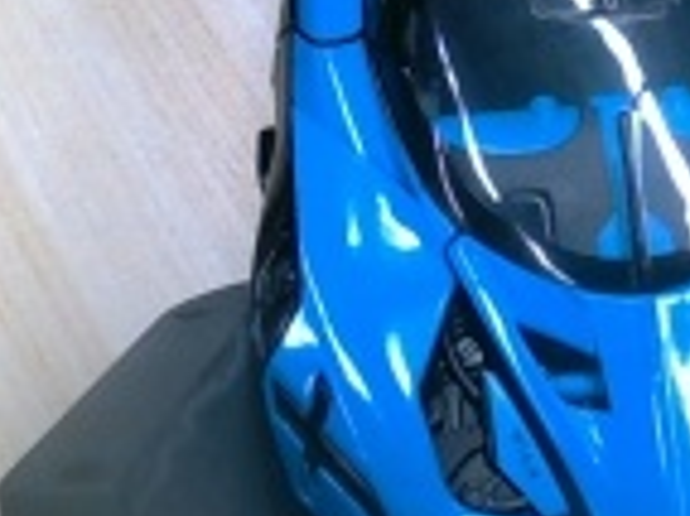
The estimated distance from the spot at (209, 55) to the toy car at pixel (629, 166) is 2.7 inches.
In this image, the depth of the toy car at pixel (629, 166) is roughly 3.6 inches.
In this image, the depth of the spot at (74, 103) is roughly 5.5 inches.
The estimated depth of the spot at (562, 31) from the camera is 3.7 inches.
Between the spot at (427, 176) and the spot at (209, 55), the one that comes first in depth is the spot at (427, 176).
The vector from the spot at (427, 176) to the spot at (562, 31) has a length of 0.7 inches.
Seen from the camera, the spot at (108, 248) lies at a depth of 5.0 inches.
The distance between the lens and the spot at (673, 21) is 3.7 inches.
